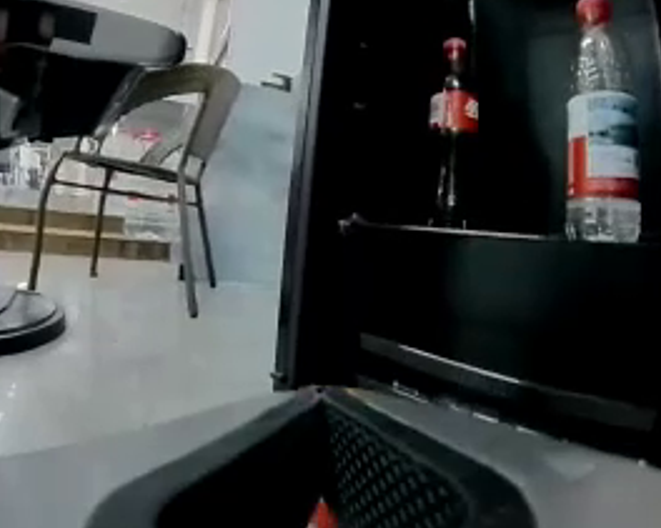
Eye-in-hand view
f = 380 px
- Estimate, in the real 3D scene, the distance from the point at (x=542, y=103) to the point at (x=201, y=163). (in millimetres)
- 986 millimetres
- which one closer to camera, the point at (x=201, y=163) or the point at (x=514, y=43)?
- the point at (x=514, y=43)
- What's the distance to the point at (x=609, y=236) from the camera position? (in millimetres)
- 283 millimetres
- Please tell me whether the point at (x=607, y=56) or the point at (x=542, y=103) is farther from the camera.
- the point at (x=542, y=103)
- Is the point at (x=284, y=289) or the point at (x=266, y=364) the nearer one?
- the point at (x=284, y=289)
